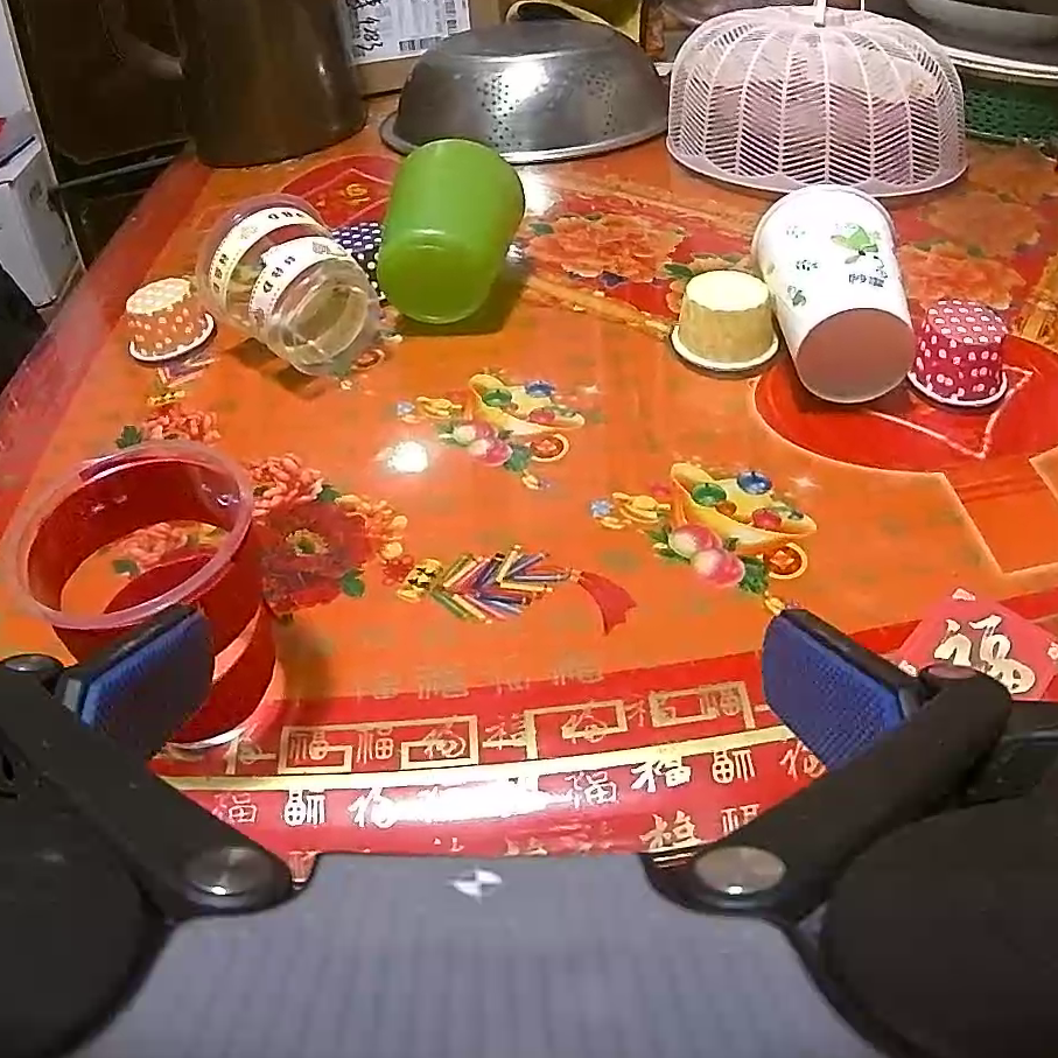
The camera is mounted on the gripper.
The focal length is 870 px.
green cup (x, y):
x=449, y=232
